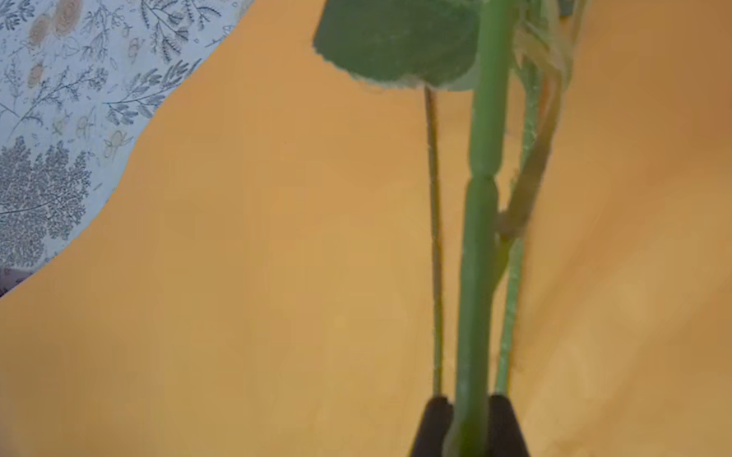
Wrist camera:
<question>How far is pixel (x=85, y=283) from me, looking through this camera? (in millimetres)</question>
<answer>Roughly 417 millimetres from the viewpoint.</answer>
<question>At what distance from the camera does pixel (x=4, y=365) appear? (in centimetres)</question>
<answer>I'd estimate 43.9 centimetres.</answer>
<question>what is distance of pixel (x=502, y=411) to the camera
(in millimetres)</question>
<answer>Depth: 93 millimetres.</answer>
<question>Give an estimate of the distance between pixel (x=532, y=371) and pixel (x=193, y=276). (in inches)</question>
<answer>Straight line: 8.2 inches.</answer>
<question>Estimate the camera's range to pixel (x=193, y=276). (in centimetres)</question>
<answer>Maybe 35.3 centimetres.</answer>
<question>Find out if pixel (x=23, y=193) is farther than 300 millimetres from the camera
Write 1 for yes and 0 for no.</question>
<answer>1</answer>
